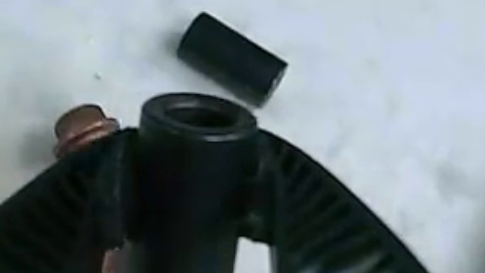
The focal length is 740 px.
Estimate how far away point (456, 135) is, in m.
0.257
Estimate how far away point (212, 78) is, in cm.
24.0
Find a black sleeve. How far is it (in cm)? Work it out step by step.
Position in the image: (191, 221)
Opposite edges: (125, 201), (245, 230)
Size in the image = √((245 − 125)² + (230 − 201)²) = 123 px
Physical size ≈ 2.1 cm
Distance = focal length × physical size / size in the image = 740 × 2.1 / 123 = 12.6 cm
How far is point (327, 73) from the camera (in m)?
0.261
